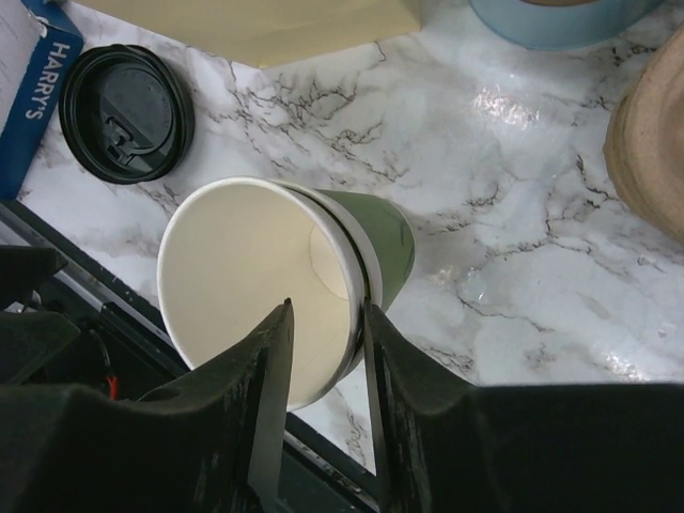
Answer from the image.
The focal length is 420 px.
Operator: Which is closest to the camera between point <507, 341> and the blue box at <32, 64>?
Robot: point <507, 341>
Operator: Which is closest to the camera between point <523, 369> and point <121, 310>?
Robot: point <523, 369>
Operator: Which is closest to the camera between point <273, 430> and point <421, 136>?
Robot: point <273, 430>
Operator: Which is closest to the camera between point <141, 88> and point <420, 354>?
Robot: point <420, 354>
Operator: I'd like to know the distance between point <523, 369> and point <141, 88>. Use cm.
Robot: 31.3
